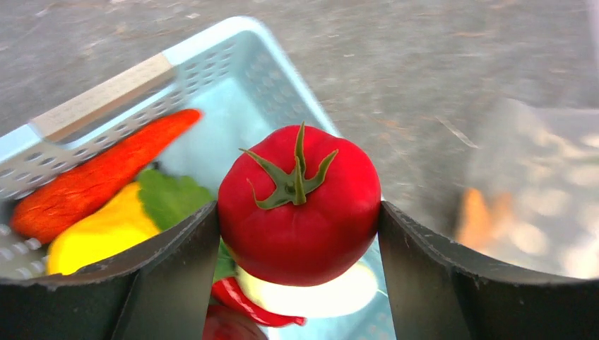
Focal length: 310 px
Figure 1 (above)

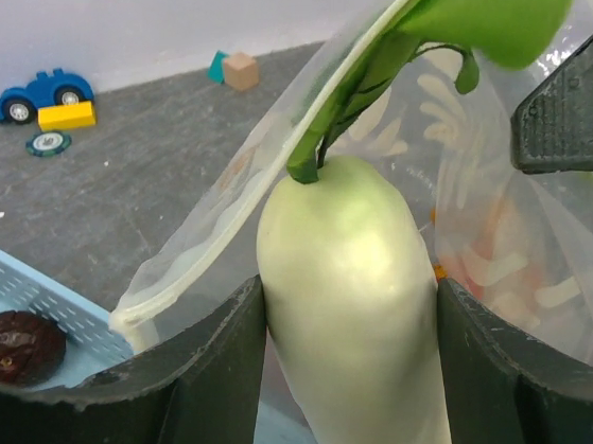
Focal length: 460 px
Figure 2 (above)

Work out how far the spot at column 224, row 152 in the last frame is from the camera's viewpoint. Roughly 49.0 cm.
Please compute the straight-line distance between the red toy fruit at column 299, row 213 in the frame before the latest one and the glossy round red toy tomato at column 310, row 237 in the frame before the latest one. Roughly 1.1 cm.
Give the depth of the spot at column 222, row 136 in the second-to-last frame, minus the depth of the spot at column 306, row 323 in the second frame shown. 14.2 cm.
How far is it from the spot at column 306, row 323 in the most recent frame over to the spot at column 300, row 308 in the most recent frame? Roughly 0.4 cm.
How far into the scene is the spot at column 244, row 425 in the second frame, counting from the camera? Roughly 11.0 cm.
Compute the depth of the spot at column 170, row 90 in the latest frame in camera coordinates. Roughly 56.4 cm.
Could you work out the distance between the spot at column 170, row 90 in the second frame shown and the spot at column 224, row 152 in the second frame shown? Roughly 13.2 cm.
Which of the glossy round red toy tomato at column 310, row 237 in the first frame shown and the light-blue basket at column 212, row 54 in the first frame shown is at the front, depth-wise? The glossy round red toy tomato.
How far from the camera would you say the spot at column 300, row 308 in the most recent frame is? Roughly 13.0 cm.
